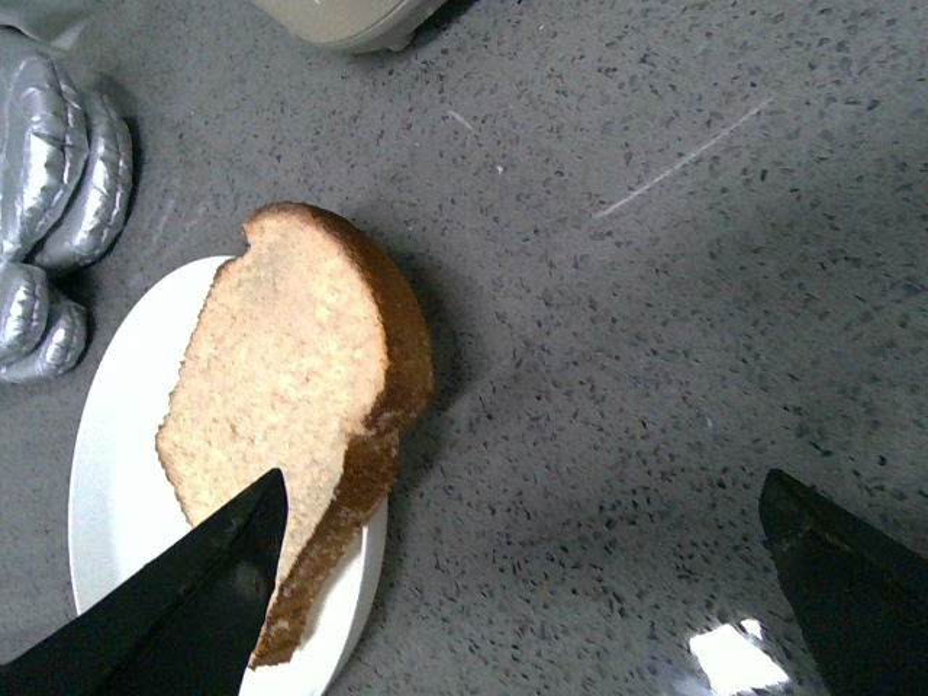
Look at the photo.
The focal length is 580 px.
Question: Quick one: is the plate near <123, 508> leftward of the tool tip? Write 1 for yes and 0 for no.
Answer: 1

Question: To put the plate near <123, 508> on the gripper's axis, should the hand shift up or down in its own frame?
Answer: To aim directly at the plate near <123, 508>, the end effector must shift, in its own frame, down.

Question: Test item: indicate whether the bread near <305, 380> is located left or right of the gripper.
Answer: Measured against the claw, the bread near <305, 380> lies left.

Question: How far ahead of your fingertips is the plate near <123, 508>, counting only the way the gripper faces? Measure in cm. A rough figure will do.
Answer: The plate near <123, 508> lies ahead of the gripper tips, along the gripper axis, by 12 centimeters.

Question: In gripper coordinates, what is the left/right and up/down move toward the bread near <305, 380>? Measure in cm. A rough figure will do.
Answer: The alignment correction needed for the bread near <305, 380> in the gripper's frame is 5 centimeters left and 2 centimeters down.

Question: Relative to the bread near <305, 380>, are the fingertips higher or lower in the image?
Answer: The fingertips are lower in the image.

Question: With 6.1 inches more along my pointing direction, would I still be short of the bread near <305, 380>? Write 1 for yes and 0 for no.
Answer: 0

